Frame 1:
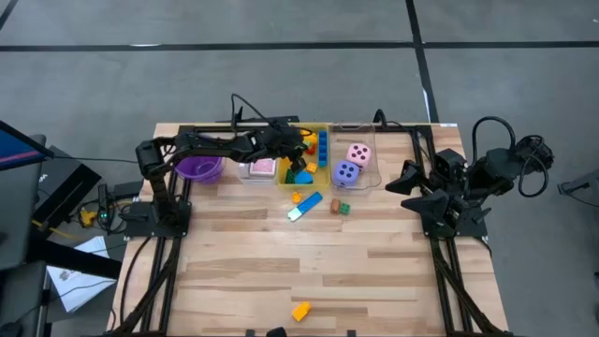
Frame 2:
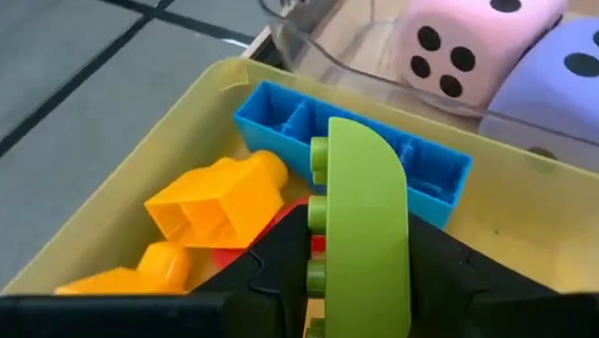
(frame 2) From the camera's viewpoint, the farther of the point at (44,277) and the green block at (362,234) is the point at (44,277).
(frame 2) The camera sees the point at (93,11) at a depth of 76 inches.
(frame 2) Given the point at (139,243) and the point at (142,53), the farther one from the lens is the point at (142,53).
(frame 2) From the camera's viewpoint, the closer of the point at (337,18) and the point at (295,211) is the point at (295,211).
